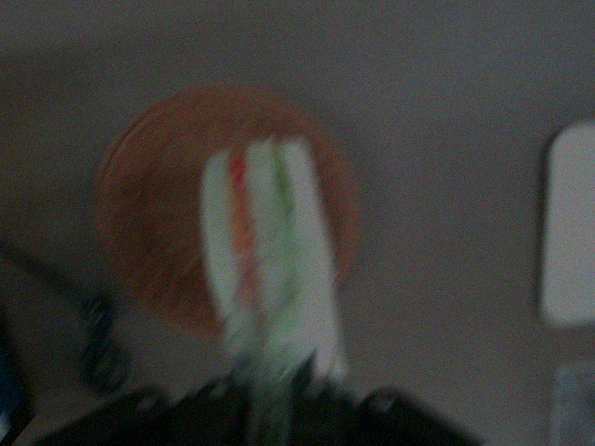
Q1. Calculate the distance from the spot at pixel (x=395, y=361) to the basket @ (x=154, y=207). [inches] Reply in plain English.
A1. The actual distance between the spot at pixel (x=395, y=361) and the basket @ (x=154, y=207) is close to 15.1 inches.

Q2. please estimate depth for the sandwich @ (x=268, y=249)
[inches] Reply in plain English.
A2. Measured from the camera, the sandwich @ (x=268, y=249) is 6.1 inches away.

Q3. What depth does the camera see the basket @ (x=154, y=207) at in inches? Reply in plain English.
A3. The scene depth at the basket @ (x=154, y=207) is 19.5 inches.

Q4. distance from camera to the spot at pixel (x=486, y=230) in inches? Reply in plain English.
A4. In this image, the depth of the spot at pixel (x=486, y=230) is roughly 20.3 inches.

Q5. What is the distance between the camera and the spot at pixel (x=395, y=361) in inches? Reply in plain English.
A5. The photo places the spot at pixel (x=395, y=361) at a depth of 22.5 inches.

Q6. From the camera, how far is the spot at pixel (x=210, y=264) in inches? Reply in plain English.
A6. The spot at pixel (x=210, y=264) is at a depth of 6.2 inches.

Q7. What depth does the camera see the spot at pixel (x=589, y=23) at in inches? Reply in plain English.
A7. The distance from the camera to the spot at pixel (x=589, y=23) comes out to 17.6 inches.

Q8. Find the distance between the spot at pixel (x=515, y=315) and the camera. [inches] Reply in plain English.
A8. The spot at pixel (x=515, y=315) appears at a camera distance of 21.7 inches.

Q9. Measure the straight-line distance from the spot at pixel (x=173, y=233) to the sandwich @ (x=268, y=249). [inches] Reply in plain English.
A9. The distance of the spot at pixel (x=173, y=233) from the sandwich @ (x=268, y=249) is about 14.8 inches.

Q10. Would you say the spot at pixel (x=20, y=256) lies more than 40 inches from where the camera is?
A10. nope

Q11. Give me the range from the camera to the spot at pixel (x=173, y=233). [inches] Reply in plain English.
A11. The photo places the spot at pixel (x=173, y=233) at a depth of 19.8 inches.

